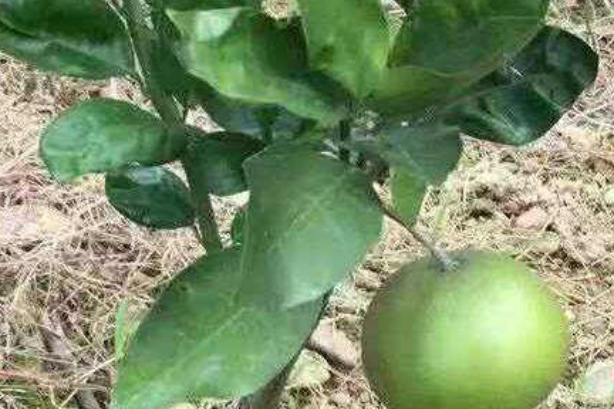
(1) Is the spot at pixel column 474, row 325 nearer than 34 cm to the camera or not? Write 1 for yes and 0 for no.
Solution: 0
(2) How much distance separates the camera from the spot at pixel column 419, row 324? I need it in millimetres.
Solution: The camera is 810 mm from the spot at pixel column 419, row 324.
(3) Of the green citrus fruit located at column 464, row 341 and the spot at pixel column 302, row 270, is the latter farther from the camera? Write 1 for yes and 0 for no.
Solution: 0
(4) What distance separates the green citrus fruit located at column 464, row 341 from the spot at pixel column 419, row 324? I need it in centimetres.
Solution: Looks like 1.8 cm.
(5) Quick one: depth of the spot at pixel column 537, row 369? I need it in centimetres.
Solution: Depth: 82.0 cm.
